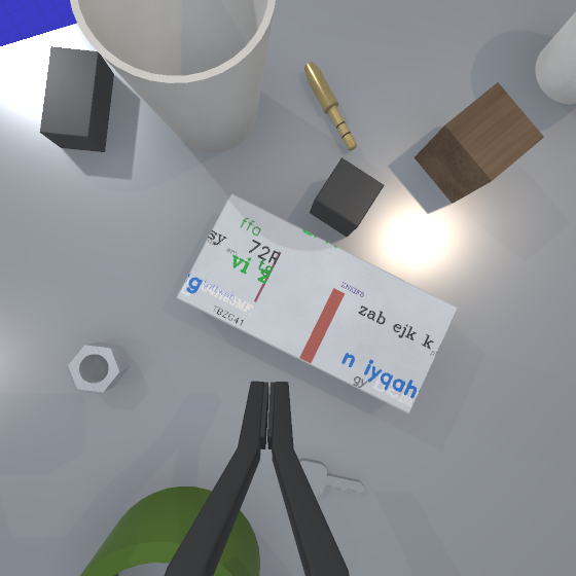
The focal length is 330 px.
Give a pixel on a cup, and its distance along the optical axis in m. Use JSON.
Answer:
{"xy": [187, 48], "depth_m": 0.198}

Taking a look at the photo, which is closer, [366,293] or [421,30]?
[366,293]

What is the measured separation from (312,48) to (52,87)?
6.39 inches

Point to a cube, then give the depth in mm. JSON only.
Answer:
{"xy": [478, 144], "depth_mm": 182}

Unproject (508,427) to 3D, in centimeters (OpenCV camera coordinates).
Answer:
(14.3, 9.0, 21.5)

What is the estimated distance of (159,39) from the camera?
184 millimetres

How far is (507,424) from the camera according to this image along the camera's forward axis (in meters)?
0.215

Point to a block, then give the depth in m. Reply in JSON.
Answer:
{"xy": [346, 198], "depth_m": 0.188}

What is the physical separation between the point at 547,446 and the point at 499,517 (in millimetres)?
55

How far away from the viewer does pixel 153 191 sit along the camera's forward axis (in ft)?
0.697

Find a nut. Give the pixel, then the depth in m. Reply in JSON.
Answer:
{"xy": [86, 371], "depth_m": 0.198}

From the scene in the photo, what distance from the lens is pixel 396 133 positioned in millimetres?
222

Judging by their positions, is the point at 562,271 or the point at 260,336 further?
the point at 562,271

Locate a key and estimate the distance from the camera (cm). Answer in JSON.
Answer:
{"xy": [326, 478], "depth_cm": 20.5}

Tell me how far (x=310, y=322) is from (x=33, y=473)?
0.628ft

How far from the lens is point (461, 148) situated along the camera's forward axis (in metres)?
0.183

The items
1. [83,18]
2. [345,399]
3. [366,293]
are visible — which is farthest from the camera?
[345,399]

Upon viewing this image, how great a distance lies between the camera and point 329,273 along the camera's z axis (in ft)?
0.608

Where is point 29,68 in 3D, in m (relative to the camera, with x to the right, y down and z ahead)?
(-0.167, -0.141, 0.213)

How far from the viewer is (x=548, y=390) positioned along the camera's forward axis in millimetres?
217

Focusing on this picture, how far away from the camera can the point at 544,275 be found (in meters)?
0.221

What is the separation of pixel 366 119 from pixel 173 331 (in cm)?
18.8

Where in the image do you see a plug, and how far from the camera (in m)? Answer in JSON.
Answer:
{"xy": [328, 102], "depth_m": 0.211}
